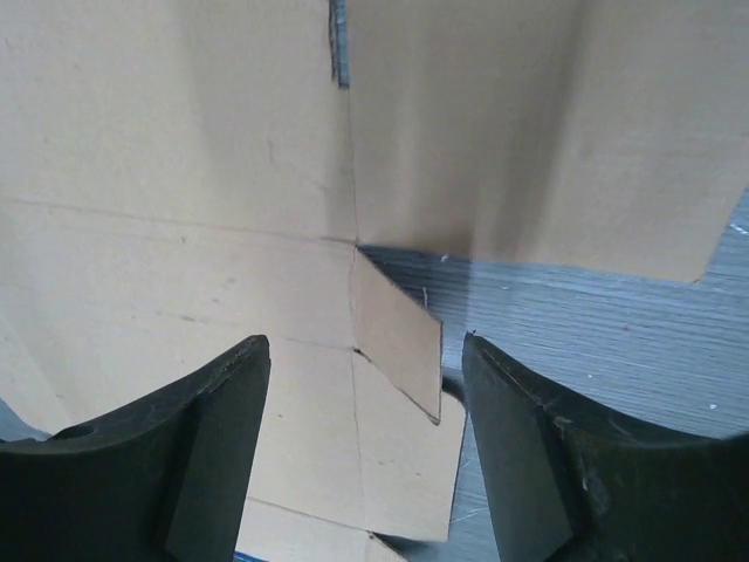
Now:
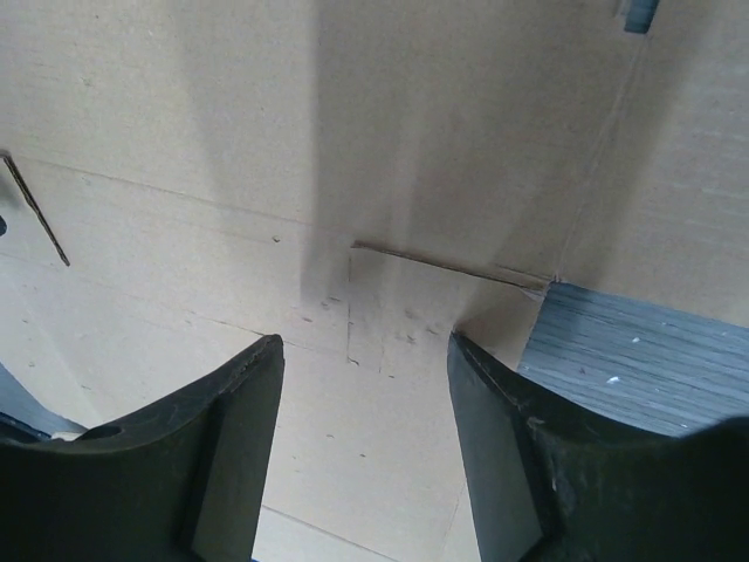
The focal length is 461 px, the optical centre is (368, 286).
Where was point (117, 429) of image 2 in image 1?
on the gripper
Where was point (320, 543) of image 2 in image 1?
[287, 511]
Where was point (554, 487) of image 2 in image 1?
on the gripper
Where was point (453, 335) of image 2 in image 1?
on the gripper
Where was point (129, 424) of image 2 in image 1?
on the gripper
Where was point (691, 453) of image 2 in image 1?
on the gripper
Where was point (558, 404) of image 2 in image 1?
on the gripper
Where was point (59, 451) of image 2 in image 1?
on the gripper
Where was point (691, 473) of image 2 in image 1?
on the gripper
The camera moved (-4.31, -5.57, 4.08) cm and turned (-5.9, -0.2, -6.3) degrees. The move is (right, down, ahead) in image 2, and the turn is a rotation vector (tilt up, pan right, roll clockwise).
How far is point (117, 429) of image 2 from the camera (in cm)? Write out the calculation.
Match in image 1: it moves with the camera, so can't triangulate
Estimated depth ≈ 7.5 cm
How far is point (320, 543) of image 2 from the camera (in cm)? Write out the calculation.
Match in image 1: (287, 511)
Lens distortion: small
With the camera's turn undone = (287, 511) rotated by (5.9, 0.2, 6.3) degrees = (271, 445)
Disparity in y = 445 - 543 = -98 px
Pixels from centre = 445 - 286 = 159 px
Depth = (focal length * move down - pixels from centre * move ahead) / disparity = (461 * (-5.57) - 159 * 4.08) / (-98) = (-2567.77 - 648.72) / (-98) = -3216.49 / (-98) = 32.8 cm
